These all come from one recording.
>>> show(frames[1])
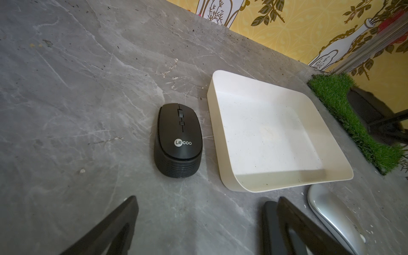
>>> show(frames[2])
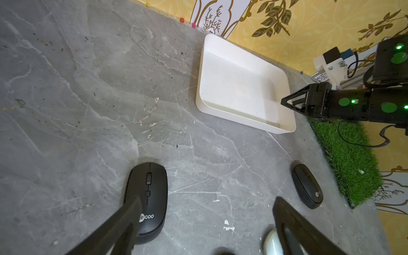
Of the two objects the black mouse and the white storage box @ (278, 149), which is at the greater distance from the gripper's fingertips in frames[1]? The white storage box
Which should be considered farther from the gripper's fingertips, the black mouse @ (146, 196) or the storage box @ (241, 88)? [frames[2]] The storage box
